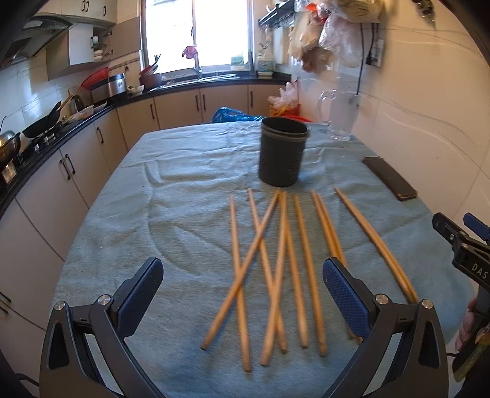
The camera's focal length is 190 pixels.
Estimate how far from the lens the dark round holder located at column 282, row 155 is.
A: 183 millimeters
B: 276 millimeters
C: 121 millimeters
D: 416 millimeters
B
For my lab report, what is the width of the dark round holder located at column 282, row 155?
A: 99 millimeters
B: 69 millimeters
B
